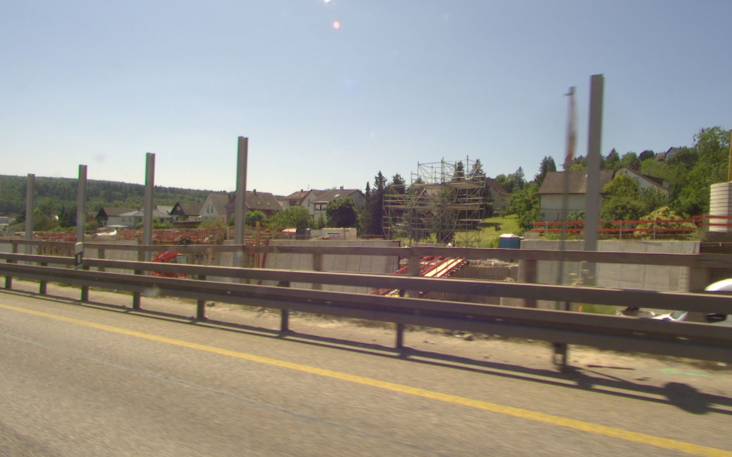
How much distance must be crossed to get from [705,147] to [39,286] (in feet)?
283

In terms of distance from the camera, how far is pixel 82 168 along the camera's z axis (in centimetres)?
1971

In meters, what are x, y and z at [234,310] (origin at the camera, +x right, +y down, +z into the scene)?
(-2.46, 1.49, 8.63)

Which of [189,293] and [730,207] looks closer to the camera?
[189,293]

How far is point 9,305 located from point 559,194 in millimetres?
79317

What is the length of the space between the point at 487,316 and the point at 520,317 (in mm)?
6659

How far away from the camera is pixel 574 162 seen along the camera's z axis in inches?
200

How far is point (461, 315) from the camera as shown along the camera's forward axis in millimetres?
27299

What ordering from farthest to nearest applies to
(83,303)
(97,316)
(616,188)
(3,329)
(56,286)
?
(616,188)
(56,286)
(83,303)
(97,316)
(3,329)

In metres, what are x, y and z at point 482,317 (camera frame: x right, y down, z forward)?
(7.71, 5.66, 29.80)

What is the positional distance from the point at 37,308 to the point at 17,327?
1920 millimetres

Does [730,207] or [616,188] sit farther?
[616,188]

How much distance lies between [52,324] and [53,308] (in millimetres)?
1793

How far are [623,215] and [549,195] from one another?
24.3 m

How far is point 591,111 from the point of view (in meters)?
8.58

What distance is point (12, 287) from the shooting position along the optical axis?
39.7 feet

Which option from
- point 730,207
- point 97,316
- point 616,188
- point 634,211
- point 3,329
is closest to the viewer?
point 3,329

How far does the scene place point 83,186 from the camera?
19.8 metres

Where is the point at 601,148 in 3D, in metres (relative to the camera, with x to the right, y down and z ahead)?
(4.53, -1.48, 8.55)

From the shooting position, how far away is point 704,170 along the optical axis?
65357 millimetres

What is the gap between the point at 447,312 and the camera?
2665cm

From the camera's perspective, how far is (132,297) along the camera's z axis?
10.3 meters
